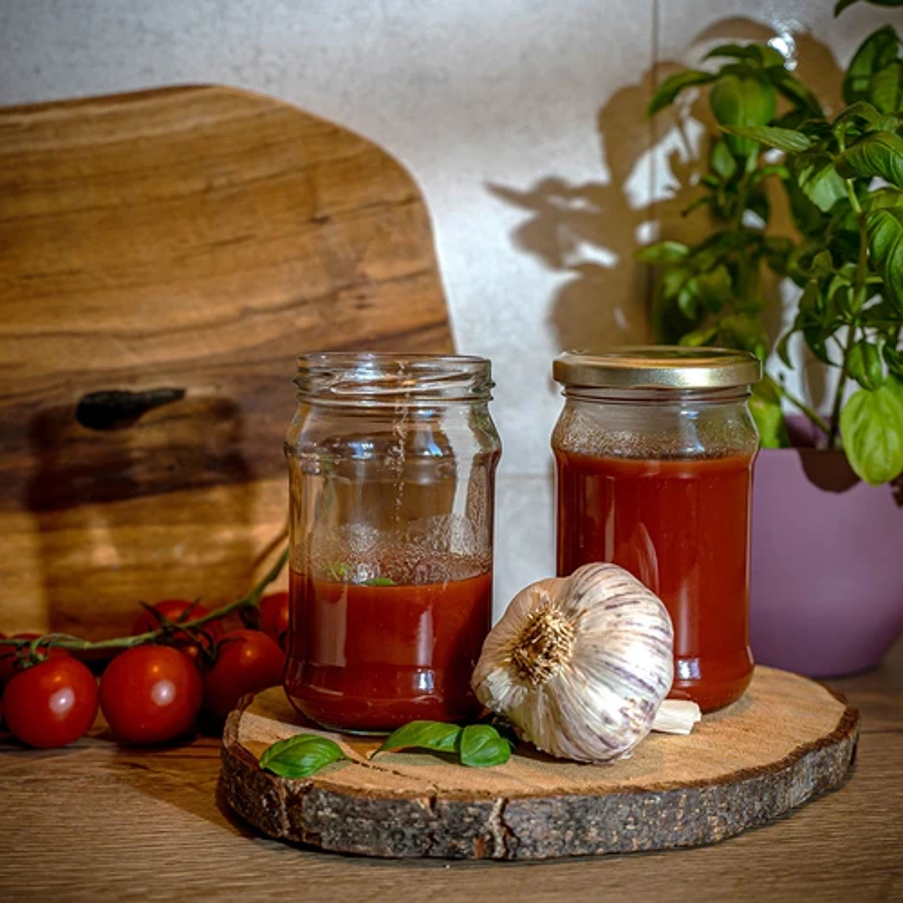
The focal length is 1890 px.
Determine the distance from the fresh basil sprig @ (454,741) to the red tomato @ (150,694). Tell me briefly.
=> Somewhere around 127 mm.
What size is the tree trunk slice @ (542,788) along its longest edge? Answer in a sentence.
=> I make the tree trunk slice @ (542,788) about 189 mm.
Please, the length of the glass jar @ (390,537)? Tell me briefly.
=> Probably 124 mm.
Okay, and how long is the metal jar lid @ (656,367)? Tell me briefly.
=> Best guess, 68 mm.
